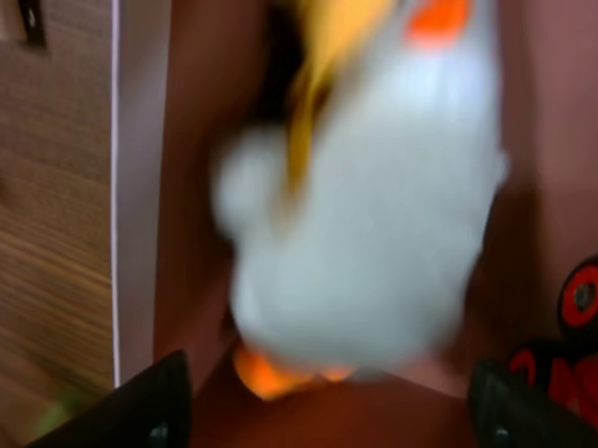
how far is the pale wooden handle away from the gripper tips
Give it in inches. A rough figure will do.
About 7 inches
